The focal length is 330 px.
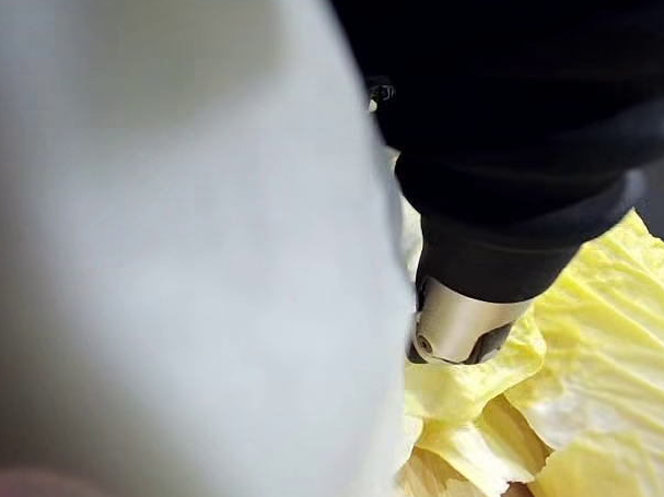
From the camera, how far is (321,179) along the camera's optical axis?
0.067 metres

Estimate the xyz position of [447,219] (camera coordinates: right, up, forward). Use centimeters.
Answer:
(2.4, 0.6, 6.7)

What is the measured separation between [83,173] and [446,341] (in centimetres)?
10.2

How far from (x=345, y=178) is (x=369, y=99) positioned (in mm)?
17

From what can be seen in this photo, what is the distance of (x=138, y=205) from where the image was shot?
0.180ft

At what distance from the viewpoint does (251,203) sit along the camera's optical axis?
2.47 inches

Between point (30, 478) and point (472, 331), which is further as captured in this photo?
point (472, 331)

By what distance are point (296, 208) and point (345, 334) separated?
0.099 ft

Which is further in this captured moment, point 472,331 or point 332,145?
point 472,331

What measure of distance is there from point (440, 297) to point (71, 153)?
9.5 centimetres

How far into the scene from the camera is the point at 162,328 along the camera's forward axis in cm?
5.5

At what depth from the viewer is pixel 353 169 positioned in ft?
0.227

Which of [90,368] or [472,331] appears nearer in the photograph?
[90,368]

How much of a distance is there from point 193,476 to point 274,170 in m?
0.053

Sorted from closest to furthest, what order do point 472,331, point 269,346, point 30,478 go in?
point 30,478, point 269,346, point 472,331

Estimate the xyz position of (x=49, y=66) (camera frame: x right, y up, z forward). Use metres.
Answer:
(-0.044, 0.028, 0.054)

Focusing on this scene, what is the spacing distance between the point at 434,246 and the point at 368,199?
2.3 cm

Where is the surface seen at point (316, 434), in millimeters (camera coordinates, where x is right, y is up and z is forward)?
(-3, -40, 70)

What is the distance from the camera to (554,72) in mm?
41

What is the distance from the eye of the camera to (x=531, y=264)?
75mm

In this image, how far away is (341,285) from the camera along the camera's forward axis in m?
0.073

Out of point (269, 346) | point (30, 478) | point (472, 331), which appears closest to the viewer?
point (30, 478)

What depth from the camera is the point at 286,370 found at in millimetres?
66
